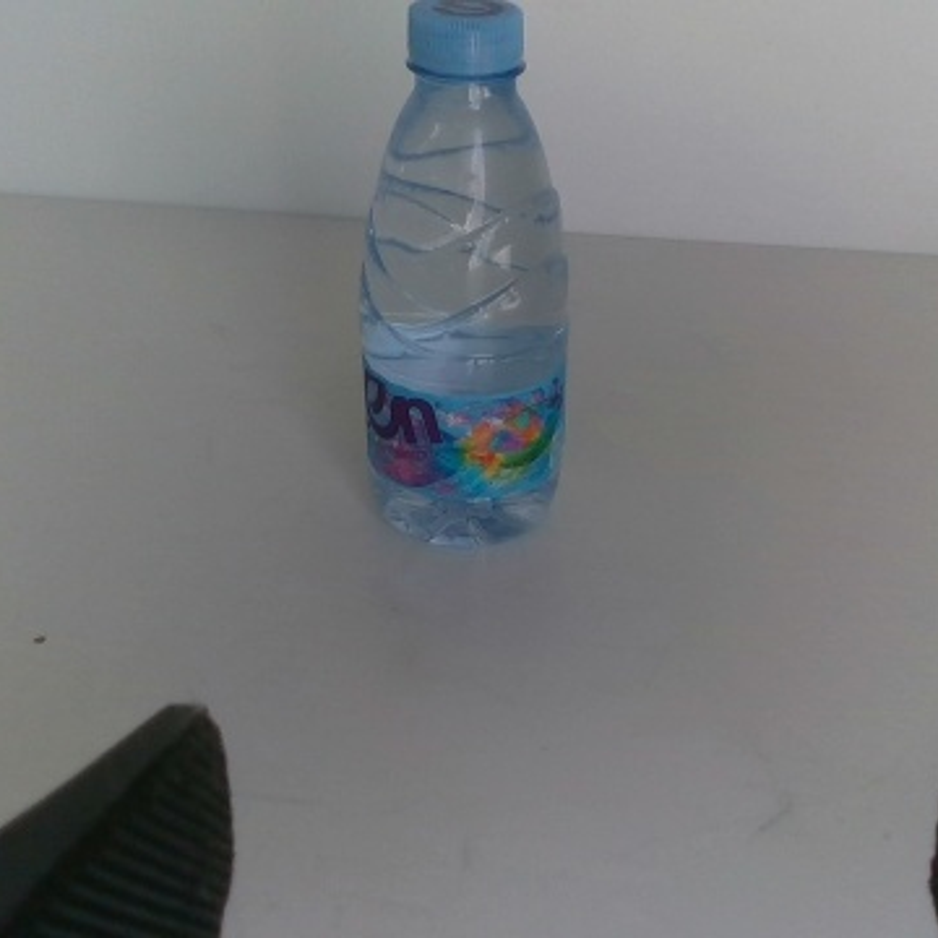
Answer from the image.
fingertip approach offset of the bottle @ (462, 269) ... 23.6 cm
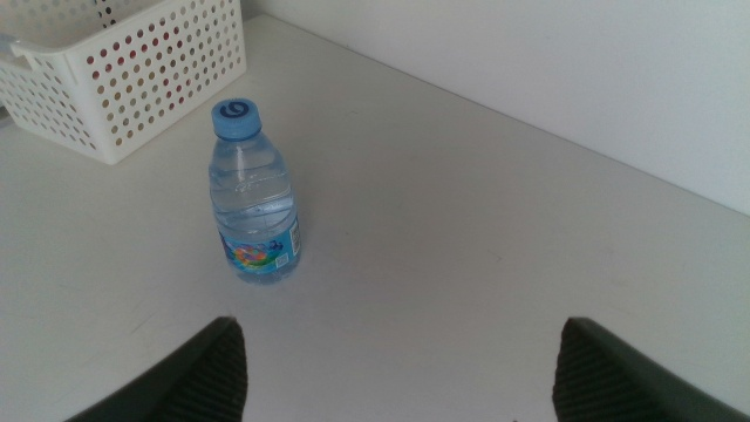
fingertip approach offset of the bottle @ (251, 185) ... 26.4 cm
